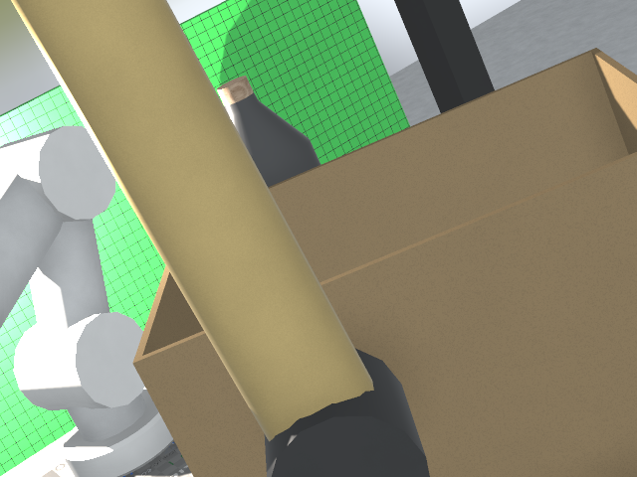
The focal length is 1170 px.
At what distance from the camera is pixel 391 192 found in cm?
104.2

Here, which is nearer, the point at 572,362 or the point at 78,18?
the point at 78,18

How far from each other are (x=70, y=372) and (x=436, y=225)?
38.0 cm

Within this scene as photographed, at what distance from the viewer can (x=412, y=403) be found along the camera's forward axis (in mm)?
784

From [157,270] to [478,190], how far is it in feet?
1.557

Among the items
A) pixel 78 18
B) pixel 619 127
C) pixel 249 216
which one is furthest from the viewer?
pixel 619 127

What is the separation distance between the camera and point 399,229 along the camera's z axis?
1.053 metres

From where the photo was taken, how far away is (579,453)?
79.7cm

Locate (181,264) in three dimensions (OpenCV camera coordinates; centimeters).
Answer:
(-7.5, 1.4, 63.9)

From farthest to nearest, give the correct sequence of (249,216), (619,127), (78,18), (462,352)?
(619,127)
(462,352)
(249,216)
(78,18)

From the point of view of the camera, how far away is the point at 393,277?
2.477 feet

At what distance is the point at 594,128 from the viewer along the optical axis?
1.026m

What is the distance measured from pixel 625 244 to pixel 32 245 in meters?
0.578

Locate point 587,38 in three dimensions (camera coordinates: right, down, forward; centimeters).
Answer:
(116.5, -86.8, 504.9)

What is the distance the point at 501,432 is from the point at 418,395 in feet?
0.209

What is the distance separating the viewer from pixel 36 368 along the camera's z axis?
1.158 metres

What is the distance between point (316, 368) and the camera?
0.655 metres

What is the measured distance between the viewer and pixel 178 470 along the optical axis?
1121 mm

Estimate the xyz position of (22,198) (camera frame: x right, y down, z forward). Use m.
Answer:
(-0.282, -0.038, 1.109)

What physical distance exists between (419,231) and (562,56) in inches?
160.69

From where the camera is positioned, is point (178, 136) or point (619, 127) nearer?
point (178, 136)

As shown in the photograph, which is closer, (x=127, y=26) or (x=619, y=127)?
(x=127, y=26)

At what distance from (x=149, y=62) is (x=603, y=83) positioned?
531 millimetres
